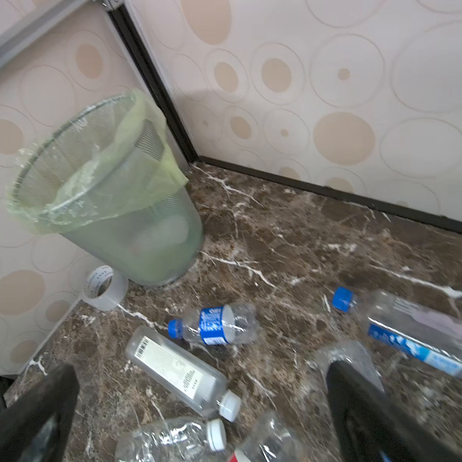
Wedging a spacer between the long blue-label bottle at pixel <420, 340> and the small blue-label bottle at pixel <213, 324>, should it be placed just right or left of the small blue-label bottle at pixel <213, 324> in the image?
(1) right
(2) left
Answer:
1
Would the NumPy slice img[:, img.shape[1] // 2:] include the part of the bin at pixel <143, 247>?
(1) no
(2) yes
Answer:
1
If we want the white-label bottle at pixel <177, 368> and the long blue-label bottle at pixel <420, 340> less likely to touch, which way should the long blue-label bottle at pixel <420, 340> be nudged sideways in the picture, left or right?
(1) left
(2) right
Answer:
2
